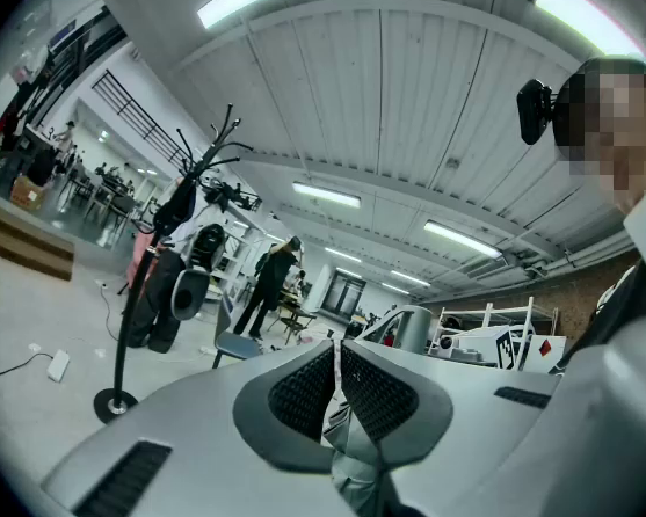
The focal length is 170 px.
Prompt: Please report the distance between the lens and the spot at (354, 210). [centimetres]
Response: 342.2

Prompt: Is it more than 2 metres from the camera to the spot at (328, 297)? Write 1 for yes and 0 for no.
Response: 1

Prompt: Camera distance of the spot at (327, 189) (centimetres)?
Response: 251.2

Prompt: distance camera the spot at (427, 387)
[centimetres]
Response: 5.5

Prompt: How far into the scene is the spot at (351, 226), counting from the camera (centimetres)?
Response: 414.1

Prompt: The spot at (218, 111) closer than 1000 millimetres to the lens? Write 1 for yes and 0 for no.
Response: 0

